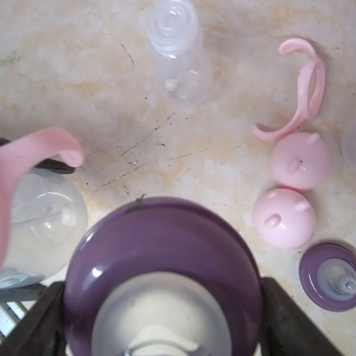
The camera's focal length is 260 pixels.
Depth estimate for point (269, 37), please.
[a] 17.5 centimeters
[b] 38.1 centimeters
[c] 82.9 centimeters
[b]
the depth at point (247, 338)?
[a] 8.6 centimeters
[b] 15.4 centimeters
[a]
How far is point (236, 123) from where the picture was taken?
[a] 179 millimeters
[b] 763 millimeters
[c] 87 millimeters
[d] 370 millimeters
[d]
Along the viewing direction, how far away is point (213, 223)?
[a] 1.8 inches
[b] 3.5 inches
[b]
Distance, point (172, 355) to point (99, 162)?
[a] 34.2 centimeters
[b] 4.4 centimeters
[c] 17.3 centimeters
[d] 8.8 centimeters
[a]
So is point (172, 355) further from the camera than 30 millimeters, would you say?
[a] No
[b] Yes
[b]
